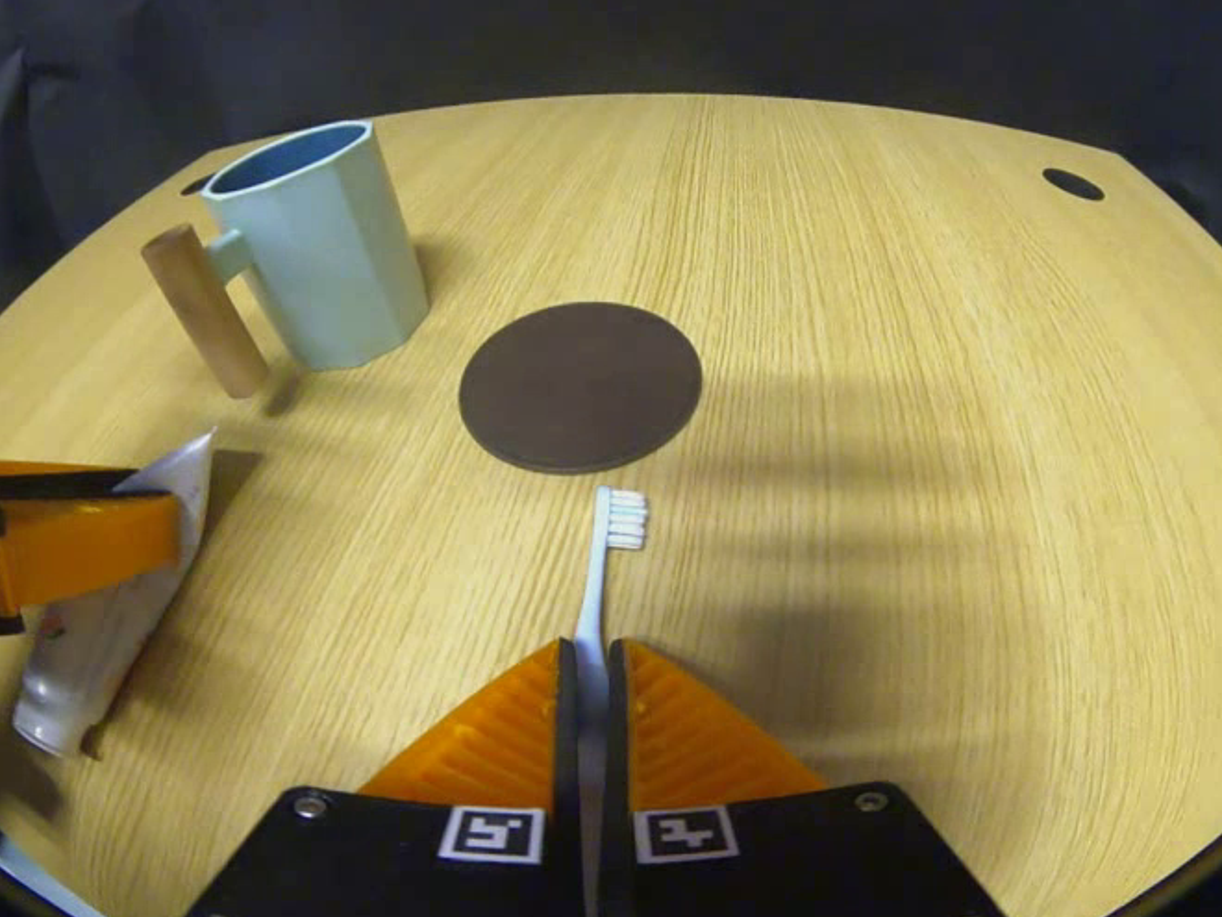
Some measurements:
[request] Were the cup swapped with the white toothpaste tube, would the cup move toward the right side of the frame?
[reply] No
[request] If I push the white toothpaste tube from its right side, will it move away from the centre or toward the centre of the photo?
[reply] Away from the centre
[request] If the goal is to get the cup farther from the photo's vertical midline, should I tap its right or left side?
[reply] Right
